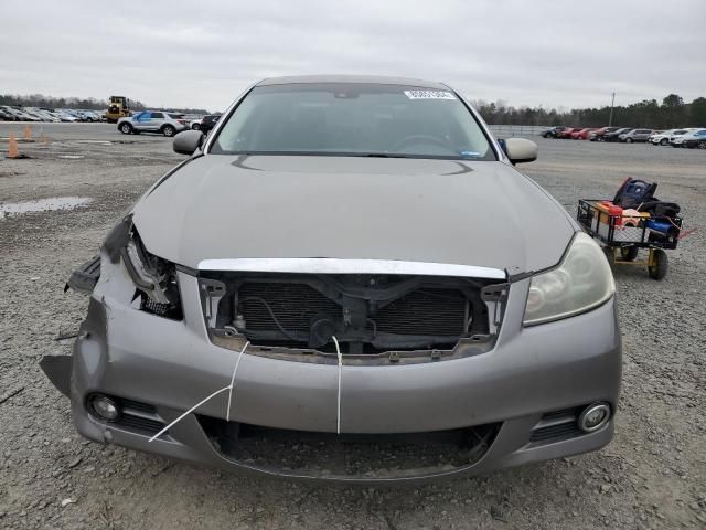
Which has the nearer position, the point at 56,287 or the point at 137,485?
the point at 137,485

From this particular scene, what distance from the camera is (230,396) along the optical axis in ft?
5.40

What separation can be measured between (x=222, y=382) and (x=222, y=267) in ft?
1.13

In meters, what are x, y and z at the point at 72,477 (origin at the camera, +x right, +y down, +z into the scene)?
(-1.03, 0.78, 2.10)

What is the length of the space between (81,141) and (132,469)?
76.9 feet

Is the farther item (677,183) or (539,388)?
(677,183)

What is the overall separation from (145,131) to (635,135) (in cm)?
4050

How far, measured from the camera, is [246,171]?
2559 mm

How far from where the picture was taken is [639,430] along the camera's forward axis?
2.52 metres

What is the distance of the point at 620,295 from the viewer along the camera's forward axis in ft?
14.6

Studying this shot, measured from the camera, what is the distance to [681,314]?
4.02 meters

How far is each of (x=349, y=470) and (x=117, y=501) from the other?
2.85ft

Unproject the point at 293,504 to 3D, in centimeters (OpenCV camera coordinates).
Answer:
(-21, 84, 201)

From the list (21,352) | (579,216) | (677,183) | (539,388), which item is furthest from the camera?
(677,183)

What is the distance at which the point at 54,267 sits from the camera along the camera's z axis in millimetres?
4711

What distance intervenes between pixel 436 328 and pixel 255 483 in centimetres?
90

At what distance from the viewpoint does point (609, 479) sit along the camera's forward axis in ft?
7.15

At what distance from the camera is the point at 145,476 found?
2131 millimetres

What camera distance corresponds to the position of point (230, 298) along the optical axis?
1.84m

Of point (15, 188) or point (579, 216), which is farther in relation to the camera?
point (15, 188)

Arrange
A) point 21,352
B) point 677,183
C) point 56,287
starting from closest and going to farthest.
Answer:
point 21,352, point 56,287, point 677,183

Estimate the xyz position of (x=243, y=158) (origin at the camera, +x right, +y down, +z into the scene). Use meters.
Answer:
(-0.55, -0.53, 2.85)

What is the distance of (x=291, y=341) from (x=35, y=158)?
15165 millimetres
